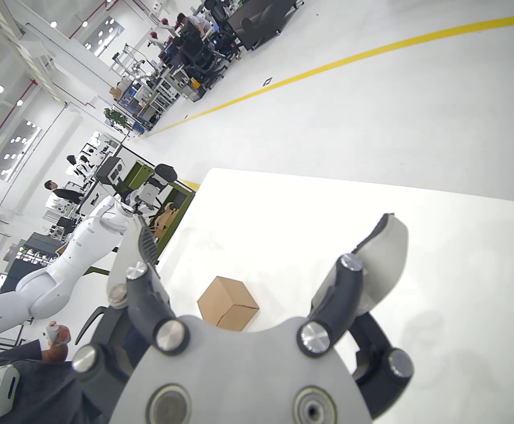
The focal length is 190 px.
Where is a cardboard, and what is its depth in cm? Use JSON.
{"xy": [227, 305], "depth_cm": 35.8}
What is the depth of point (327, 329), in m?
0.058
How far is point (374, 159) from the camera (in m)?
1.012
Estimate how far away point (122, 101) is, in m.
4.525
